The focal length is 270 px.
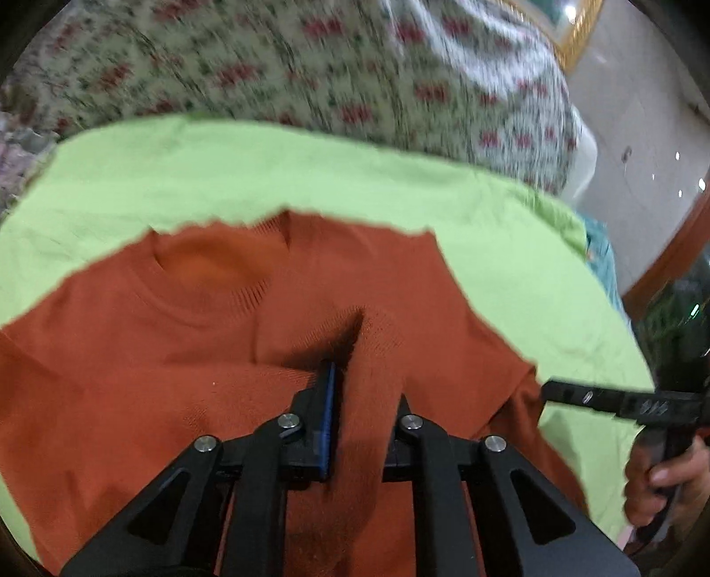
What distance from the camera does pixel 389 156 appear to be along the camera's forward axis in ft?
1.15

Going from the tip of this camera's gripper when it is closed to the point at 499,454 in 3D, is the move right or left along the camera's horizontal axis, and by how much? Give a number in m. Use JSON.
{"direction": "right", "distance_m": 0.041}

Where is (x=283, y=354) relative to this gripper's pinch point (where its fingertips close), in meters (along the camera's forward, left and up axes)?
(0.018, 0.037, 0.004)

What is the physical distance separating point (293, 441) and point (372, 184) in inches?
12.46

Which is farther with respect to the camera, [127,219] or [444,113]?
[444,113]

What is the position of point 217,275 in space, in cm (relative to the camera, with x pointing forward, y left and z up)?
(18.6, 9.8, 1.7)

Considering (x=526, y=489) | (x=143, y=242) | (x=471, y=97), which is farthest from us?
(x=471, y=97)

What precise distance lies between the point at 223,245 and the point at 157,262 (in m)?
0.06

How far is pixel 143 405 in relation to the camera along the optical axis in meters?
0.12

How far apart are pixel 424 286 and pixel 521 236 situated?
29.1 cm

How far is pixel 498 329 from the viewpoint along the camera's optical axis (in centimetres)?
28.0

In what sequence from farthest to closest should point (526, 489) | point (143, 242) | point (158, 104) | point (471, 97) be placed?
point (471, 97) > point (158, 104) > point (143, 242) > point (526, 489)

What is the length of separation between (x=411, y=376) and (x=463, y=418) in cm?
5.6

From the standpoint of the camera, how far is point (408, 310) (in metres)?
0.24

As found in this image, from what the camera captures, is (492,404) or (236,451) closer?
(236,451)

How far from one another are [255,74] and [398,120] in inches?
8.11

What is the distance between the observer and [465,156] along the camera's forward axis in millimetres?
396

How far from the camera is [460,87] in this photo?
28.4 cm

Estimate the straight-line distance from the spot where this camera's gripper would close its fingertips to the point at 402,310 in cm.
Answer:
12.0

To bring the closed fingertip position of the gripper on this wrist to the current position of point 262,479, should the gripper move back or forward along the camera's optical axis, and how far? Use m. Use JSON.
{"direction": "back", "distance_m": 0.078}

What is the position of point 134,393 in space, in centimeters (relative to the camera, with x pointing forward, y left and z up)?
(11.9, 12.9, -5.6)

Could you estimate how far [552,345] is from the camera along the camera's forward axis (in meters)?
0.29

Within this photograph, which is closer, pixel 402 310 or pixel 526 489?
pixel 526 489

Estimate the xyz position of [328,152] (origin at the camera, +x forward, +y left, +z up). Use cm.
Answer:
(30.9, 2.7, 18.4)

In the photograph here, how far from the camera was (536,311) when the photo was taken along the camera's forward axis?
318 mm

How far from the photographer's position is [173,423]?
0.12m

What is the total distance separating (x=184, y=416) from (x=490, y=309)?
315mm
